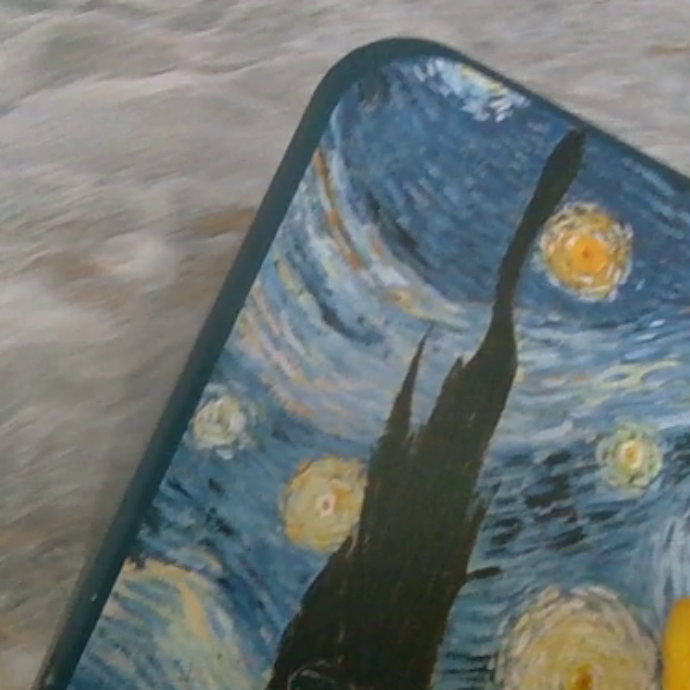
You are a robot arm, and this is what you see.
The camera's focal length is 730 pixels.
Input: How far must the end effector move forward until its tips are level with the lid @ x=473, y=486? A rough figure will do. Tell me briefly.
Output: About 23 mm.
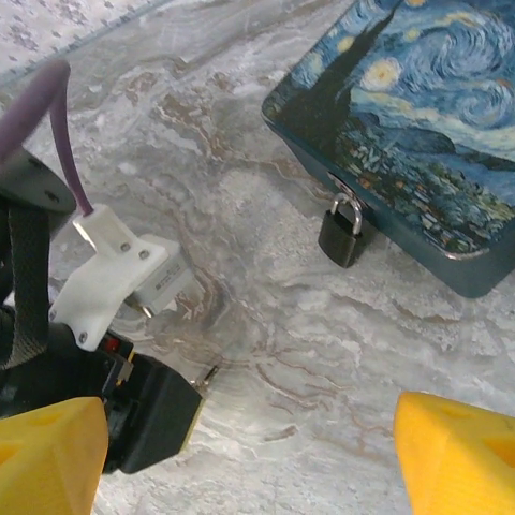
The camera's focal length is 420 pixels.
Input: How far must the end effector move forward until its tips are level with the blue painted box @ x=449, y=140? A rough figure will do. Tell me briefly.
Output: About 143 mm.
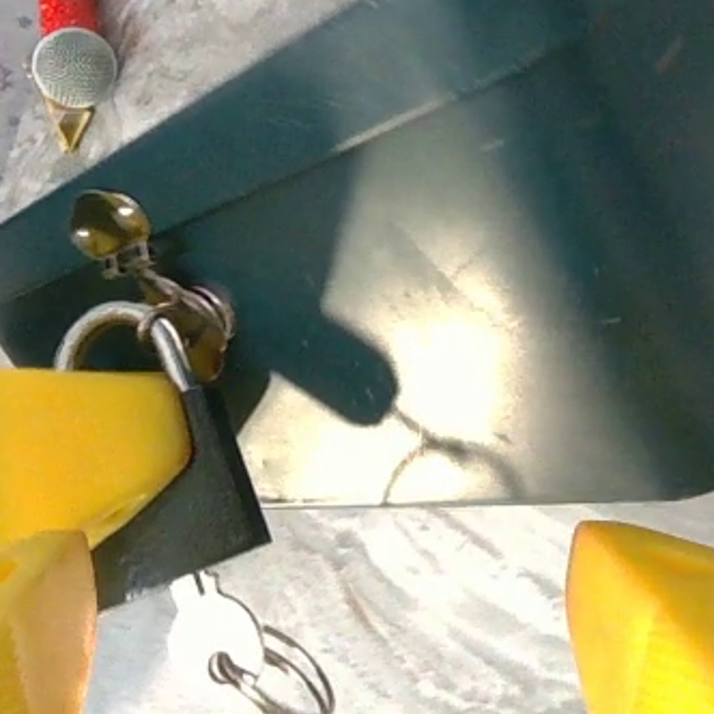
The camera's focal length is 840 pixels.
Input: How far must the end effector move forward until its tips are level with the tiny dark padlock @ x=175, y=506? A rough figure will do. Tell me briefly.
Output: About 37 mm.
